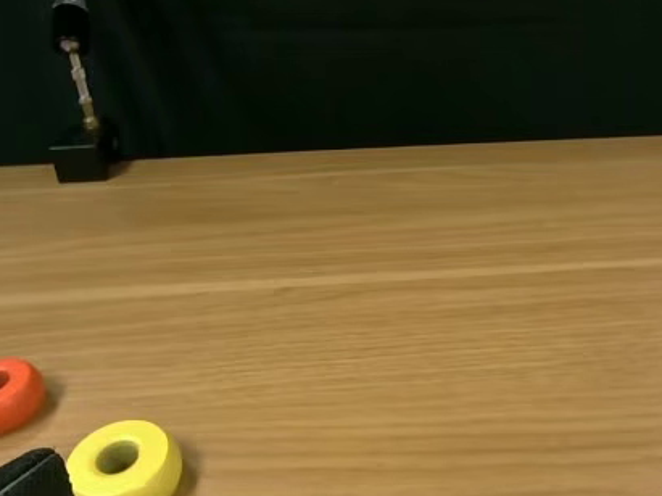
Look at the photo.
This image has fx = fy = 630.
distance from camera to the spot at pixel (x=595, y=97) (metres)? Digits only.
0.709
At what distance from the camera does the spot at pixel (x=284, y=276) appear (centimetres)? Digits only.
43.0
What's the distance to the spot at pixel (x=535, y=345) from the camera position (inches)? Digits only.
13.8
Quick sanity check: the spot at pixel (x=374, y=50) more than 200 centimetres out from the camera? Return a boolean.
false
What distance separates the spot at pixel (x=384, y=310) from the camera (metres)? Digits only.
0.389
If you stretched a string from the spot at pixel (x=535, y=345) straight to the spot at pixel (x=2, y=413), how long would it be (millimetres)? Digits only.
280
